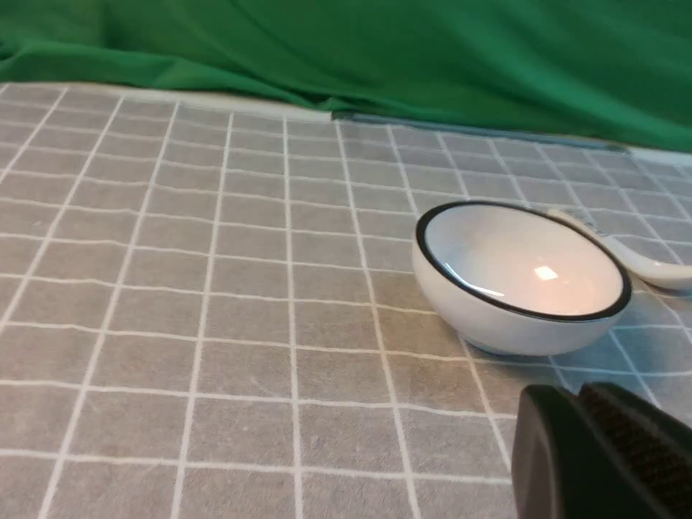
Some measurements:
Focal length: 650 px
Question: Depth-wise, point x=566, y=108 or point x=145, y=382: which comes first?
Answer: Point x=145, y=382

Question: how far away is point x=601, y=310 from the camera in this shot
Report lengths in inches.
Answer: Approximately 13.2 inches

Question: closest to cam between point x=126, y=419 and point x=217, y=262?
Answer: Point x=126, y=419

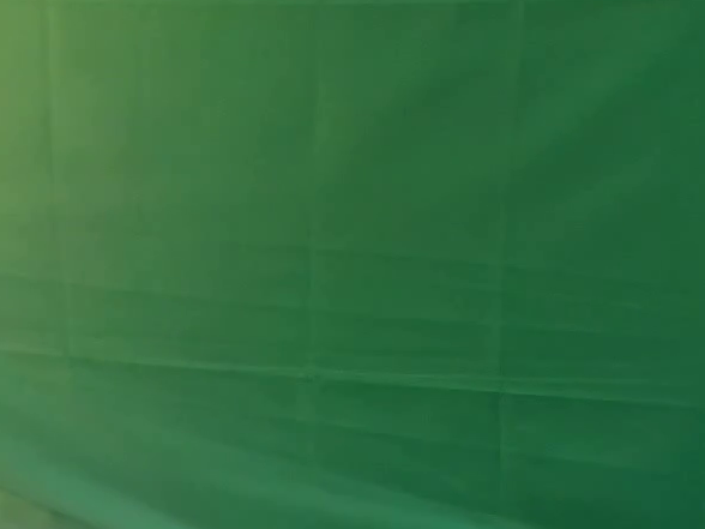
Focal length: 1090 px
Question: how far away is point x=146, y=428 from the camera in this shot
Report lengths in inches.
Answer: Approximately 31.9 inches

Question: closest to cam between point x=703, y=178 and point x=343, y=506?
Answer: Point x=703, y=178

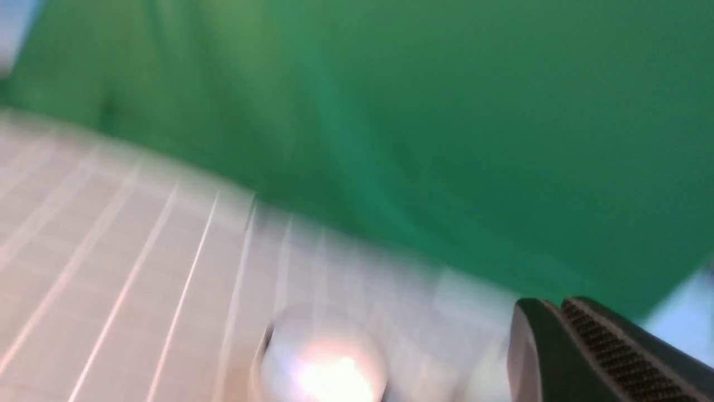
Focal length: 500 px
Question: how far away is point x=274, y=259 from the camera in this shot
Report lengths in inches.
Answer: Approximately 22.2 inches

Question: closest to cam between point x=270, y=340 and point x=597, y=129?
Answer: Point x=270, y=340

